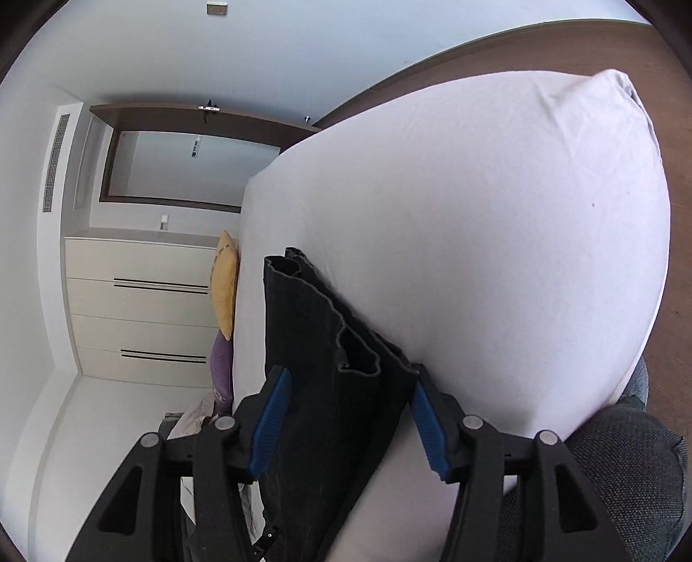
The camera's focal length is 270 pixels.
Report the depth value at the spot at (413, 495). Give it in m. about 0.11m
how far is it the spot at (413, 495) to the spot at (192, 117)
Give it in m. about 2.84m
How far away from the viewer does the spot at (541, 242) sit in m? about 0.08m
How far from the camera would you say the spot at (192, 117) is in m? about 1.91m
